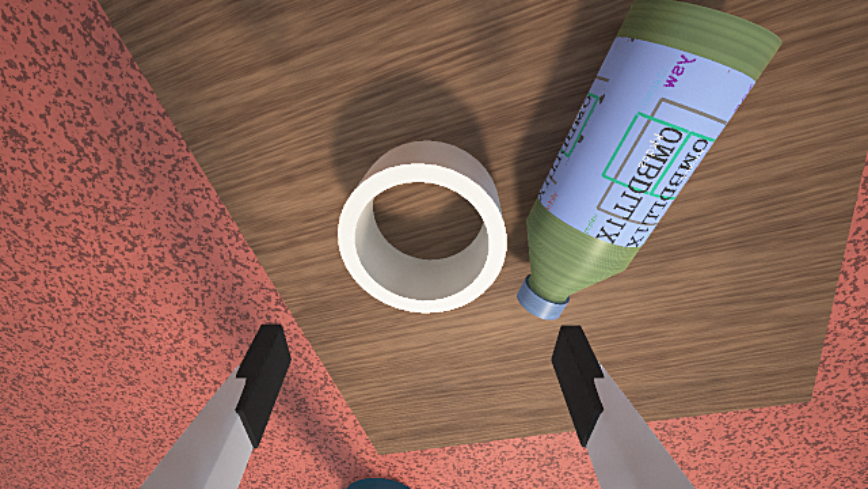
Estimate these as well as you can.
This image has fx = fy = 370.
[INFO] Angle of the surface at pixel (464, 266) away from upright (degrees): 0
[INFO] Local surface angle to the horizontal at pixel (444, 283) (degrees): 90
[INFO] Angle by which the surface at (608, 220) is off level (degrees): 10
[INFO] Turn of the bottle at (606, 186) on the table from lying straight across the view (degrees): 72
